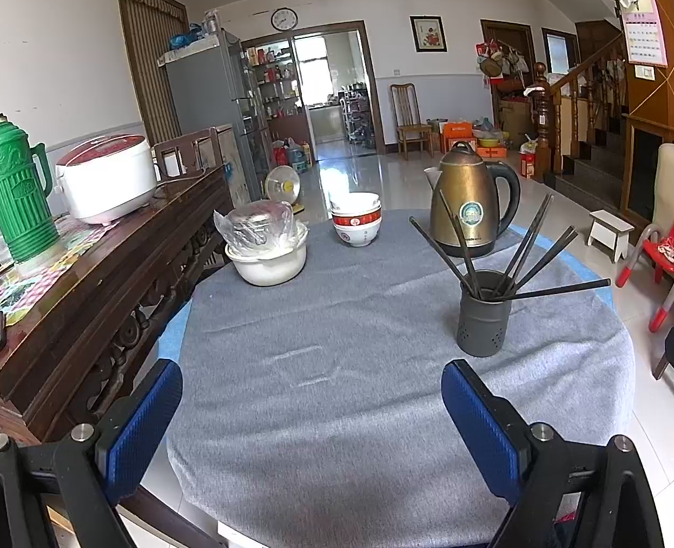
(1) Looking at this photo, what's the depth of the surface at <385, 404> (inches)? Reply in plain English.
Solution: Around 15.7 inches.
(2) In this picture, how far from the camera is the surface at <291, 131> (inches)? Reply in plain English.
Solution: I'd estimate 171.7 inches.
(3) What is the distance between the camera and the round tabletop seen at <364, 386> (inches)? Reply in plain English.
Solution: 17.0 inches, roughly.
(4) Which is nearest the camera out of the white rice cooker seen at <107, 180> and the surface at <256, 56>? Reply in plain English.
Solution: the white rice cooker seen at <107, 180>
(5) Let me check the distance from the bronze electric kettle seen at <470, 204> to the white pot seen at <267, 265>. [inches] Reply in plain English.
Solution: Roughly 16.9 inches in a straight line.
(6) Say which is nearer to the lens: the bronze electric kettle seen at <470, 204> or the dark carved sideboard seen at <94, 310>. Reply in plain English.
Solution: That's the dark carved sideboard.
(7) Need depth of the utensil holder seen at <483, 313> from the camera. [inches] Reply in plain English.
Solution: That's 15.7 inches.
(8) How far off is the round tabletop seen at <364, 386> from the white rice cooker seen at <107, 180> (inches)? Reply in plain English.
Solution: It comes to 25.4 inches.
